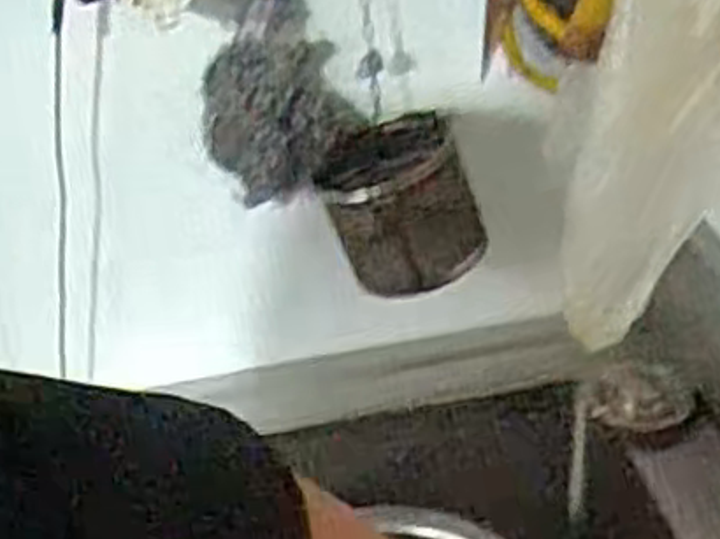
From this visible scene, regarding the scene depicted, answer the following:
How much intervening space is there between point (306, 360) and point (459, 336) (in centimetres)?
15.2

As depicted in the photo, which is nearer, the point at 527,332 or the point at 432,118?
the point at 432,118

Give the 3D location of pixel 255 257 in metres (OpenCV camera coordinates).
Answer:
(-0.087, -0.010, 0.954)

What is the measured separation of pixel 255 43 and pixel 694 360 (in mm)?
450

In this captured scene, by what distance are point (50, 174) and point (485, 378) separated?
0.419 m

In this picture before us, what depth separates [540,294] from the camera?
1.055m

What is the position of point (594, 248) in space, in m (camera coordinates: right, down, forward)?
(0.127, -0.012, 0.643)

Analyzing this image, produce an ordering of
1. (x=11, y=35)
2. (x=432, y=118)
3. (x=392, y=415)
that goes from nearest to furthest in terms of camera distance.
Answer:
(x=11, y=35), (x=432, y=118), (x=392, y=415)

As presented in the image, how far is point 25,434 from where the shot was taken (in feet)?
1.013

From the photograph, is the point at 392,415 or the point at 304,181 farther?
the point at 392,415

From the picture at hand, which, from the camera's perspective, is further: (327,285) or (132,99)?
(327,285)

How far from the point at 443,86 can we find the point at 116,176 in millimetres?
273

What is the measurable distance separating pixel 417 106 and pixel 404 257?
137mm

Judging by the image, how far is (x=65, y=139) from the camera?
35.28 inches

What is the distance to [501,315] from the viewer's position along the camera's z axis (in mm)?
1080

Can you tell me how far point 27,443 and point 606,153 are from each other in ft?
1.298

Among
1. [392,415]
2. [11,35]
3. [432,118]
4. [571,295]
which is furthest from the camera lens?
[392,415]

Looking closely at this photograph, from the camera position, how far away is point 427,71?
36.88 inches

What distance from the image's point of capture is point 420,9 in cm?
90.8

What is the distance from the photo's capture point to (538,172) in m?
0.937

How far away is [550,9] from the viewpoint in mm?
871

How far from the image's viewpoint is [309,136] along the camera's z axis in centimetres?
90.9

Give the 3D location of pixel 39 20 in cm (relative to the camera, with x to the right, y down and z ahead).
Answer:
(-22.6, -17.6, 79.9)
